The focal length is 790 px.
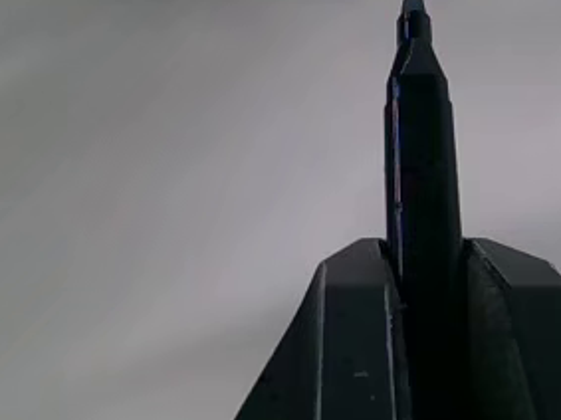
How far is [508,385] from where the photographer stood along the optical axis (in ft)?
0.220

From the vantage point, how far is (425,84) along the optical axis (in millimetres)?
101

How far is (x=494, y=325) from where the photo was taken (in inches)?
2.88

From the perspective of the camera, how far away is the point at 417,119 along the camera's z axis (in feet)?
0.325

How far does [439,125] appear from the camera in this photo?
99mm

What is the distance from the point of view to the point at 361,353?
67mm

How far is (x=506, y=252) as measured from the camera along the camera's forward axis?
8.6cm

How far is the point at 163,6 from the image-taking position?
30.4 cm

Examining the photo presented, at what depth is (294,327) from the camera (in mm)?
75
